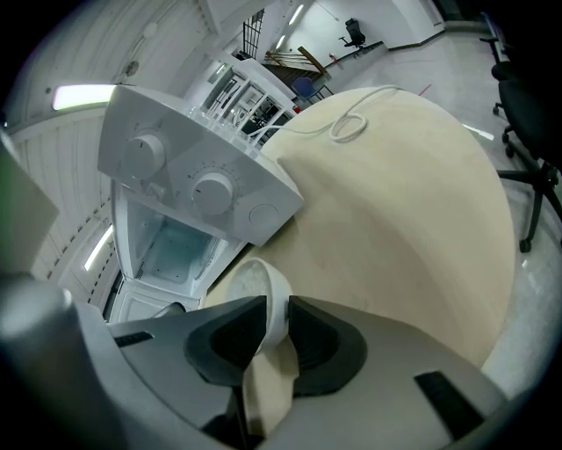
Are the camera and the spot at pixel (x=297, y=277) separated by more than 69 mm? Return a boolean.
true

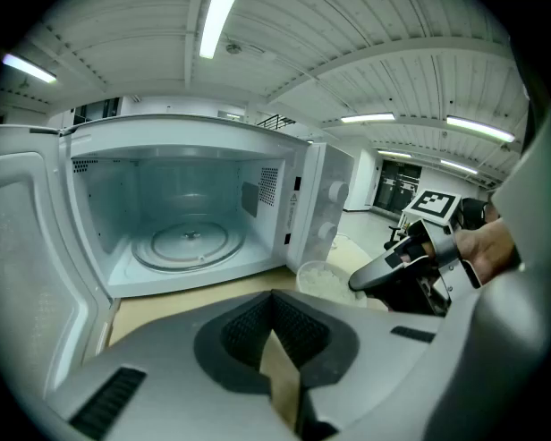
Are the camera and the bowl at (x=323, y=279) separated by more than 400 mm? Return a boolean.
false

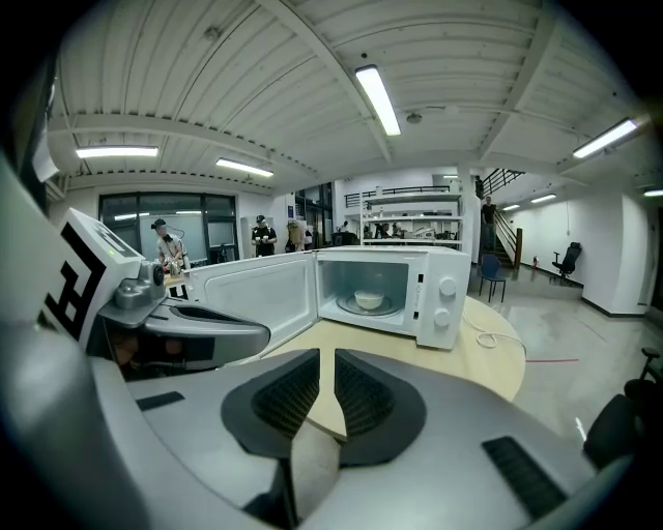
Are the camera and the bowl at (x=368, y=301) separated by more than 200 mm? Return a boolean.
true

